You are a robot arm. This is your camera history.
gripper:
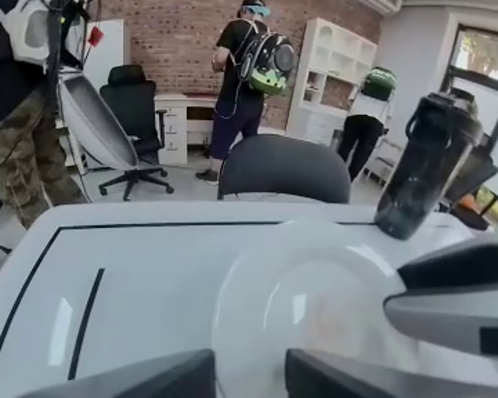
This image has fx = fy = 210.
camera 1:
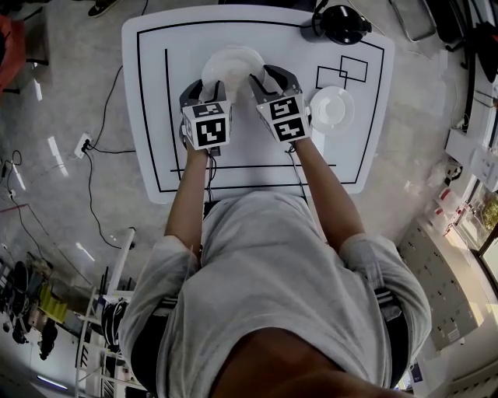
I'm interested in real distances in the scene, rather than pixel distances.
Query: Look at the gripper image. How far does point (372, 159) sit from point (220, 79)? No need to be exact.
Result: As the crow flies, point (220, 79) to point (372, 159) is 223 centimetres.
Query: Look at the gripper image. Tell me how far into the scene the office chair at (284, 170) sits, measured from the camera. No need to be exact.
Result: The z-distance from the camera to the office chair at (284, 170) is 64 centimetres.
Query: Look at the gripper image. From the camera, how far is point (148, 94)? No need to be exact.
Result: The estimated depth of point (148, 94) from the camera is 172 centimetres.
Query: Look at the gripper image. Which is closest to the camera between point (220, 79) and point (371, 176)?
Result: Comparing point (220, 79) and point (371, 176), the smaller distance from the camera belongs to point (220, 79).
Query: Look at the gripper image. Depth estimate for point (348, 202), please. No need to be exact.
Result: The camera is separated from point (348, 202) by 68 centimetres.
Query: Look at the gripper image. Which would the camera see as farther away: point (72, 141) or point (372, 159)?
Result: Of point (72, 141) and point (372, 159), the more remote from the camera is point (372, 159).
